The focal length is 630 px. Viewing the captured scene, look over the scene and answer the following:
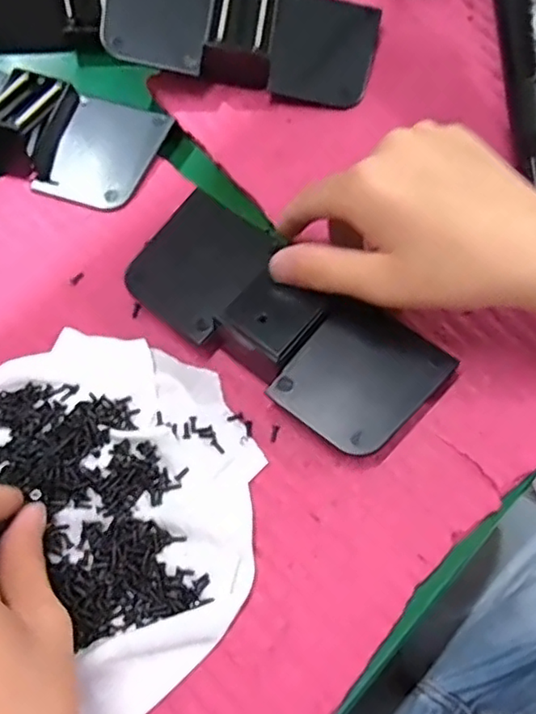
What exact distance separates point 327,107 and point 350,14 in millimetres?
61

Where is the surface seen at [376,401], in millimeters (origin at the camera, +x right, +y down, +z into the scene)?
(51, 21, 291)

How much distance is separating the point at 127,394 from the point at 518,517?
356mm

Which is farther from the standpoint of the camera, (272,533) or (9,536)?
(272,533)

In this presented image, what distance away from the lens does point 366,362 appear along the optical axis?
0.977 feet

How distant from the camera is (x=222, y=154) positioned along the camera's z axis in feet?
1.244

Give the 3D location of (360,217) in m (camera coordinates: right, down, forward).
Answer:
(0.039, -0.059, 0.267)

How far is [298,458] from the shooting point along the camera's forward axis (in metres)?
0.301

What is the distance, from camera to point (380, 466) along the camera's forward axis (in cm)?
29.7

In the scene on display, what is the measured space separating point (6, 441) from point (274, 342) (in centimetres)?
13.6

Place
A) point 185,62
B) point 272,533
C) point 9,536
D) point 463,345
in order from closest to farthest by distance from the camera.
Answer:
point 9,536, point 272,533, point 463,345, point 185,62

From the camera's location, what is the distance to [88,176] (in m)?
0.370

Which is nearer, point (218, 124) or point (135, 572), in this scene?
point (135, 572)

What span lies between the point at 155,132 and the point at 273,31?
0.310ft

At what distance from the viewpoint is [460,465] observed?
294 millimetres

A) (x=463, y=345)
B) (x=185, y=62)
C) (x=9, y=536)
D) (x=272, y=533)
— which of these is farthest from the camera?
(x=185, y=62)

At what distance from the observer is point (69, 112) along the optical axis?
38.2 cm

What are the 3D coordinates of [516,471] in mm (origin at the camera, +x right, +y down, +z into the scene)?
(117, 54, 291)

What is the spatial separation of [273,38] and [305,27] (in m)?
0.022

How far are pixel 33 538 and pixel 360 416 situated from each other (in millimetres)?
151

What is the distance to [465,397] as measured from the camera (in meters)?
0.308

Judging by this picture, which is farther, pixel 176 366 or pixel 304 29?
pixel 304 29

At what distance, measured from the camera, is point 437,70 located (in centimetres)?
39.6
